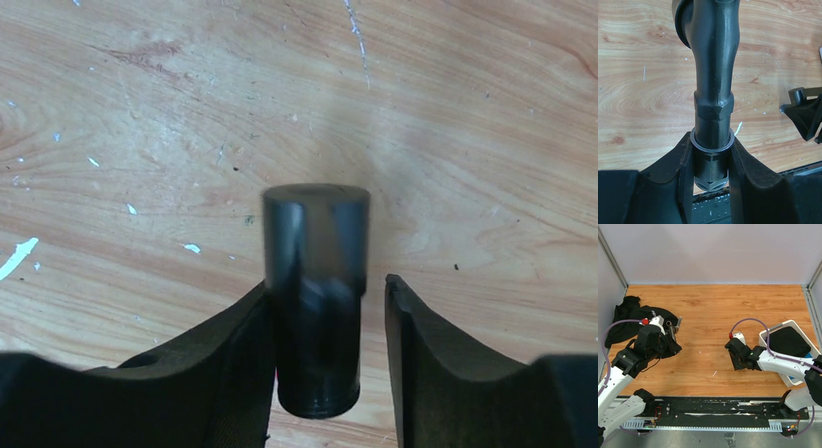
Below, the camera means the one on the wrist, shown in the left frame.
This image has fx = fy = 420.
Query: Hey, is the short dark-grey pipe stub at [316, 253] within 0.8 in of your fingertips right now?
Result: No
